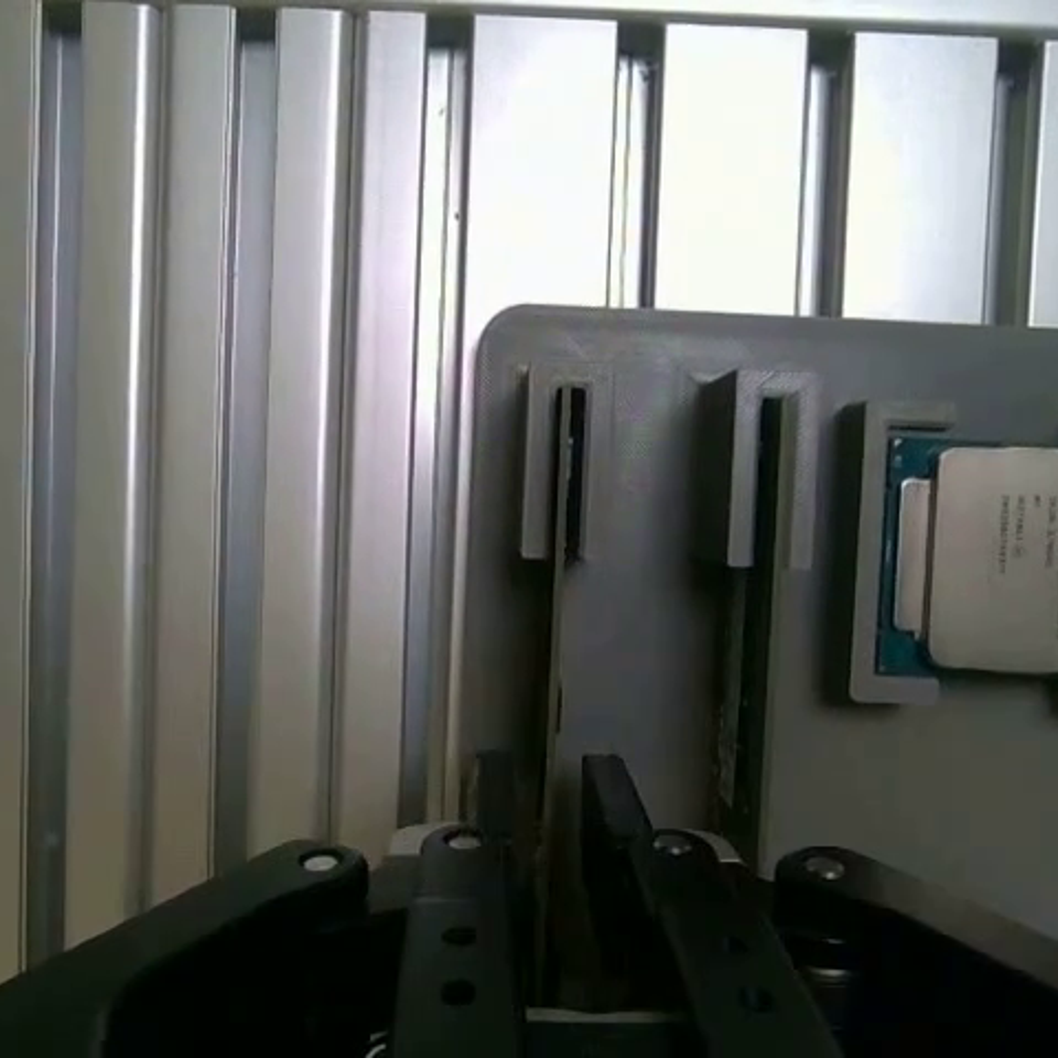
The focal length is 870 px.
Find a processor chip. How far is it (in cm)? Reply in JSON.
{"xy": [1032, 523], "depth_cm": 16.0}
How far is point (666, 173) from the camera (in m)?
0.18
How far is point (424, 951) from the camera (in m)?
0.08
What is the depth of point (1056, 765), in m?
0.18
